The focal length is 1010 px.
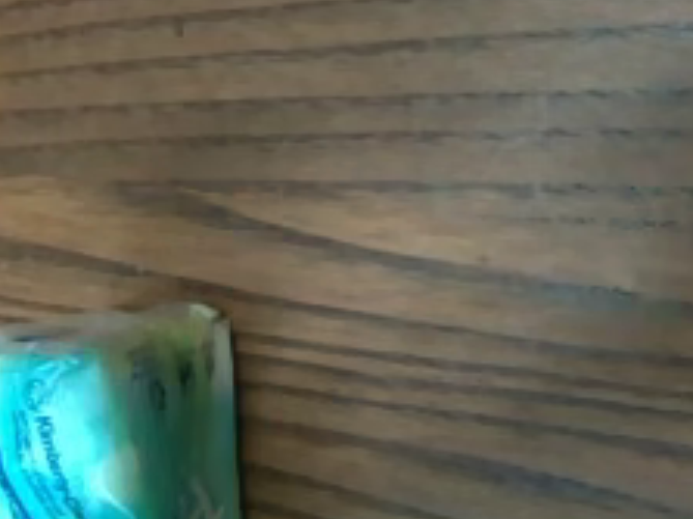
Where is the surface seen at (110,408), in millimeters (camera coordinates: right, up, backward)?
(-31, -20, -132)

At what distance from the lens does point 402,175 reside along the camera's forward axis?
16.3cm

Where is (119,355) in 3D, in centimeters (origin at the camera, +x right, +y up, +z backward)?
(-3.0, -1.3, -13.6)

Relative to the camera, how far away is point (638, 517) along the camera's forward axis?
0.500 feet

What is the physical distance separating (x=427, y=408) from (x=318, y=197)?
3.9 cm

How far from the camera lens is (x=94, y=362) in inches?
5.19

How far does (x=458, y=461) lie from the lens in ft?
0.532

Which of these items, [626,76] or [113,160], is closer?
[626,76]

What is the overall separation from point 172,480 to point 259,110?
64mm

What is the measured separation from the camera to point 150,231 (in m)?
0.181

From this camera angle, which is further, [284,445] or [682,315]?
[284,445]

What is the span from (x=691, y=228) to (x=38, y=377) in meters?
0.094

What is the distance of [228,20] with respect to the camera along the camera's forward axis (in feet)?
0.568

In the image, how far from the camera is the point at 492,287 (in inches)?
6.24

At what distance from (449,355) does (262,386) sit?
0.034 meters

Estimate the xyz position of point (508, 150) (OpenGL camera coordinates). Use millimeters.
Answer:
(25, 17, -157)

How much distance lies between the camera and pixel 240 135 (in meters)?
0.173

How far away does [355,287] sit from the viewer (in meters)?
0.167

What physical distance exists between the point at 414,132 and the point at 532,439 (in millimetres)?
52

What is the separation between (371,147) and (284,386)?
43 millimetres
